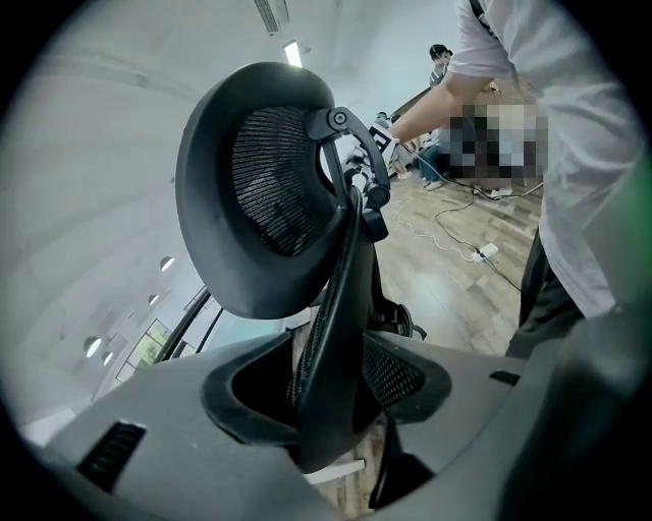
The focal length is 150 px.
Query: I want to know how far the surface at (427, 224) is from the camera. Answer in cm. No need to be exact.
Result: It's 207 cm away.
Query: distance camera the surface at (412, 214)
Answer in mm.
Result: 2511 mm, roughly.
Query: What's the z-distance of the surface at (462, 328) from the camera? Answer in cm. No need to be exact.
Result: Estimated at 94 cm.
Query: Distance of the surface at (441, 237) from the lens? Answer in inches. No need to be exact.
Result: Roughly 68 in from the viewpoint.
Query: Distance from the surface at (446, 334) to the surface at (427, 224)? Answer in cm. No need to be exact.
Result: About 166 cm apart.
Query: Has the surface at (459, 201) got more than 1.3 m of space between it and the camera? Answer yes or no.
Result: yes
